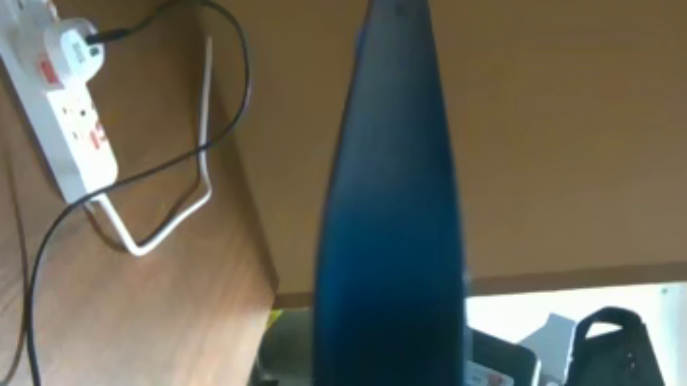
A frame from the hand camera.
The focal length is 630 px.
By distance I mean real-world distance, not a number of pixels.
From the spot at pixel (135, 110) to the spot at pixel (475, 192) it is 51.3 cm.
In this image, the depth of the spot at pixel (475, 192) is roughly 97.2 cm.
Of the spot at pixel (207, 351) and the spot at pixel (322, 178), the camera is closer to the spot at pixel (207, 351).
